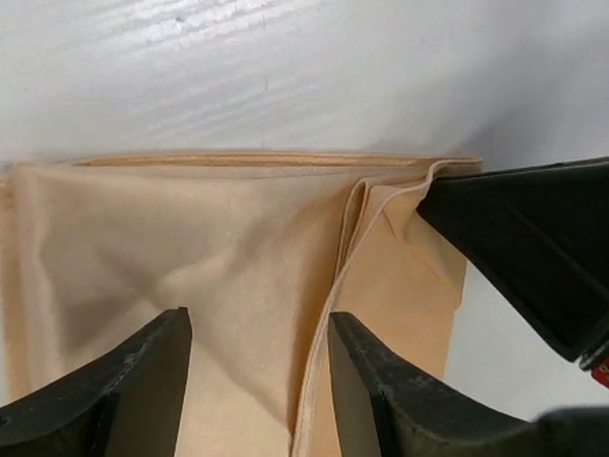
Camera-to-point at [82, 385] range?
88 millimeters.
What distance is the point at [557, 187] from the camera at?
176 millimeters.
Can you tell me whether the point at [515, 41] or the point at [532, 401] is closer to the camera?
The point at [515, 41].
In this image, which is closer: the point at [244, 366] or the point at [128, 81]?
The point at [128, 81].
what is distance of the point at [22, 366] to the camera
163 millimeters.
